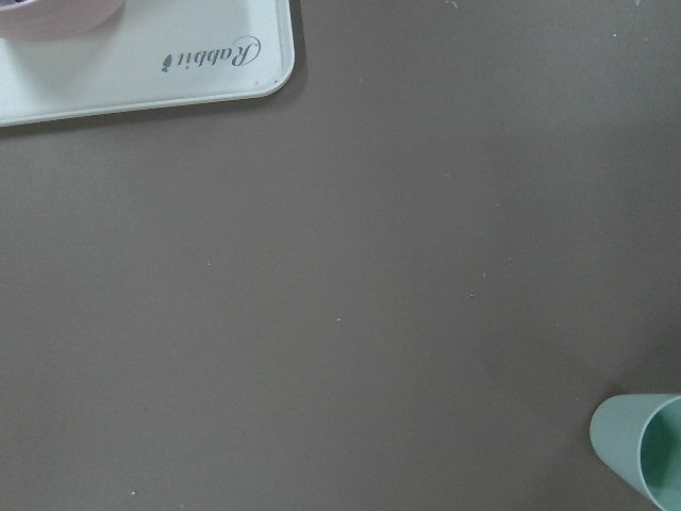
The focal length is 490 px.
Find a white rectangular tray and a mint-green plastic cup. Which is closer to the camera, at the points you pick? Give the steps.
White rectangular tray: pixel (164, 52), depth ≈ 43.2 cm
Mint-green plastic cup: pixel (634, 431), depth ≈ 30.6 cm
Comparison: 30.6 < 43.2
Closer: mint-green plastic cup
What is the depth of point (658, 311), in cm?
39.4
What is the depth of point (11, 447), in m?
0.378
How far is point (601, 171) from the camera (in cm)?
41.4
